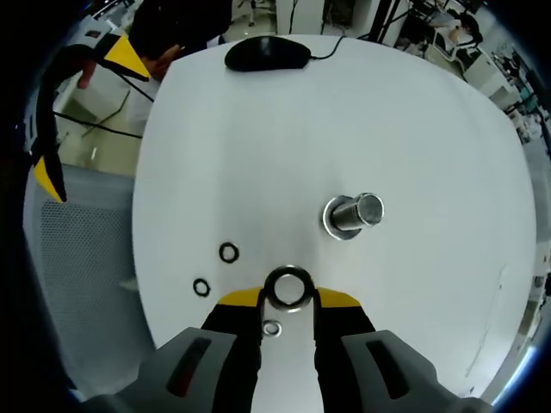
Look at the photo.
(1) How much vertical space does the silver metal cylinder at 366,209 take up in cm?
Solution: 6.7
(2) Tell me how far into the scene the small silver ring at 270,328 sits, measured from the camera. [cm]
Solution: 14.6
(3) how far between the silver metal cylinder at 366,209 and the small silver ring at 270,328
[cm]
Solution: 13.6
